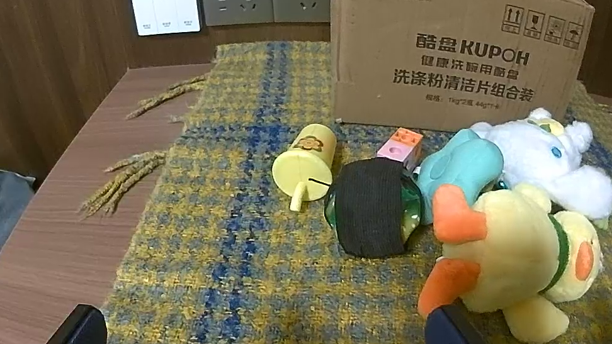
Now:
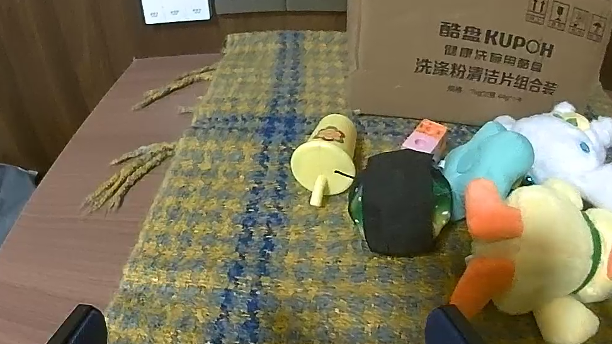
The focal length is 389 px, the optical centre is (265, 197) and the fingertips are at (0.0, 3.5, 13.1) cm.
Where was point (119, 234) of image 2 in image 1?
[114, 237]
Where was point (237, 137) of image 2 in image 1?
[224, 146]
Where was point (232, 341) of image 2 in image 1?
[215, 336]
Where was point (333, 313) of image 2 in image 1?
[309, 310]
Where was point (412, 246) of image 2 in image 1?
[384, 249]
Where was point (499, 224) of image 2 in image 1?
[465, 227]
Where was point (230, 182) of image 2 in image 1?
[217, 189]
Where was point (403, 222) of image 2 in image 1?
[376, 226]
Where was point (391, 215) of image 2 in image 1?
[365, 219]
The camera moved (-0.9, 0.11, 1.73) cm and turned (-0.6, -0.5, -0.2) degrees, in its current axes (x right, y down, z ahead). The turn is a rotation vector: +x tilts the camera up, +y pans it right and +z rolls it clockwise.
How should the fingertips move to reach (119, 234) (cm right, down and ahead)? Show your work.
Same point in image 1: (114, 237)
Lens distortion: small
Without the rotation = (114, 237) rotated by (0.6, 0.5, 0.2) degrees = (118, 232)
Parallax in y = 232 - 234 = -2 px, too small to triangulate
Depth ≈ 26.6 cm
Right of the camera ≈ -10.5 cm
Down from the camera ≈ 2.7 cm
Offset = (right, down, depth) - fingertips = (-10.5, 2.7, 26.6) - (0.0, 3.5, 13.1) = (-10.5, -0.8, 13.5) cm
If I closed now, would that point be between the fingertips? no
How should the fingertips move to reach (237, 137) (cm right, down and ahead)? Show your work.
Same point in image 1: (224, 146)
Lens distortion: small
Without the rotation = (224, 146) rotated by (0.6, 0.5, 0.2) degrees = (228, 142)
Parallax in x = 228 - 237 = -9 px, too small to triangulate
Depth ≈ 30.7 cm
Right of the camera = (x - centre x) * depth / focal length = (237 - 265) * 30.7 / 389 = -2.2 cm
Down from the camera = (y - centre y) * depth / focal length = (137 - 197) * 30.7 / 389 = -4.7 cm
Offset = (right, down, depth) - fingertips = (-2.2, -4.7, 30.7) - (0.0, 3.5, 13.1) = (-2.2, -8.2, 17.6) cm
If I closed now, would that point be between the fingertips? no
